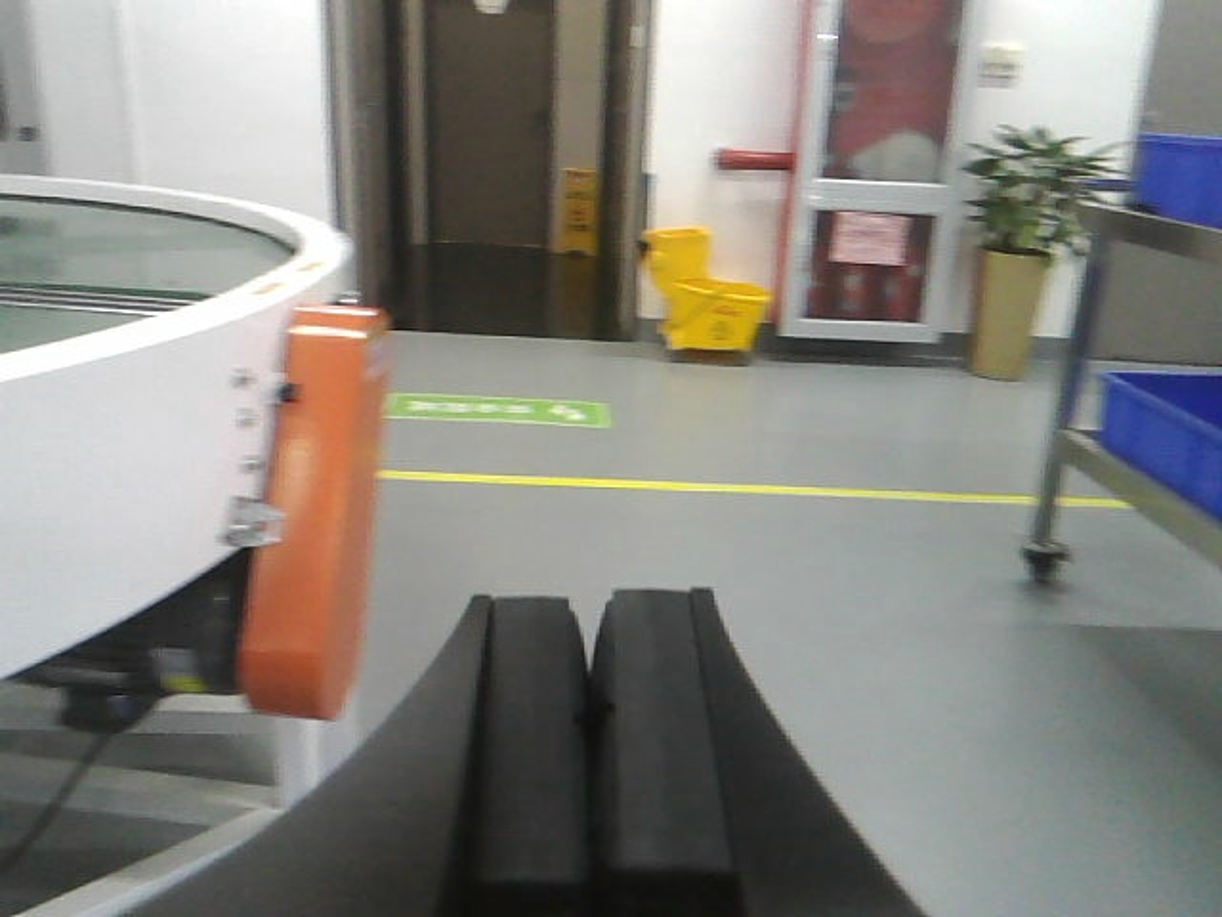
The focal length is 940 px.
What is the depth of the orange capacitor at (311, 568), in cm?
97.7
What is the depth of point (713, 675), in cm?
10.1
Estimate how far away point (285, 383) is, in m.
0.993
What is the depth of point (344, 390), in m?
0.998
